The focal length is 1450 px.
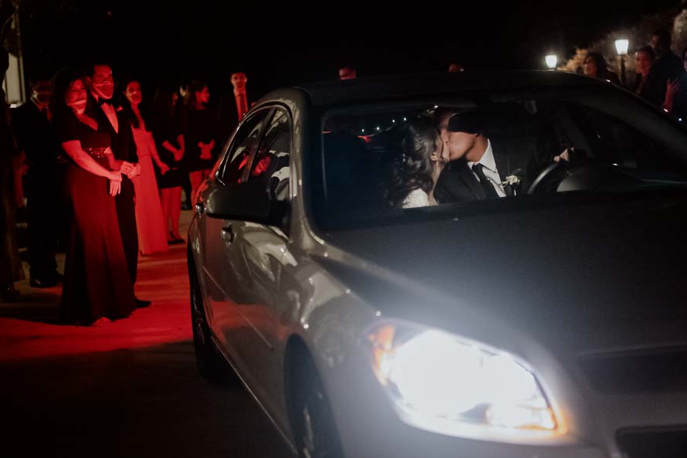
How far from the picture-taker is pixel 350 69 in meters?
18.2

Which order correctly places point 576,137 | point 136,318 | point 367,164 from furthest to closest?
1. point 136,318
2. point 576,137
3. point 367,164

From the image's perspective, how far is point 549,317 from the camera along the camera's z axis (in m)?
3.72

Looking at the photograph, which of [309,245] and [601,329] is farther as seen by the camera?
[309,245]

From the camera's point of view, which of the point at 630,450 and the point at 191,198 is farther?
the point at 191,198

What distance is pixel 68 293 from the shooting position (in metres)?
10.4

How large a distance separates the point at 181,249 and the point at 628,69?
36.5 meters

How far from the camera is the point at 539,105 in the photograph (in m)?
6.99

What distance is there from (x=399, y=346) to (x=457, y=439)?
0.35 m

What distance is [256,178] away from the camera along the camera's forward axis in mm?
7177

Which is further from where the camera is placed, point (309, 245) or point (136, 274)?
point (136, 274)

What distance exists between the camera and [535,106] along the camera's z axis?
6989 millimetres

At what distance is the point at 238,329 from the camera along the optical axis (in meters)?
6.01

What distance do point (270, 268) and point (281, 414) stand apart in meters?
0.54

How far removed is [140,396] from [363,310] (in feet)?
12.3

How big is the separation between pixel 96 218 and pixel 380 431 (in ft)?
22.0

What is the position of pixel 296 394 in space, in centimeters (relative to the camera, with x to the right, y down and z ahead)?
(-15, 54, 472)

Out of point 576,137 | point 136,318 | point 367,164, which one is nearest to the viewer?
point 367,164

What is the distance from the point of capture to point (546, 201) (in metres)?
4.95

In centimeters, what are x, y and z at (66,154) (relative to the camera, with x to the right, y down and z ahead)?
(-190, -51, 1002)

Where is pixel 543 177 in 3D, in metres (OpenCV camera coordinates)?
(0.79, -0.21, 5.73)

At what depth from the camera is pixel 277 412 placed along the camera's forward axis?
17.0ft

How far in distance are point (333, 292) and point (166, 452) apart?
2191mm
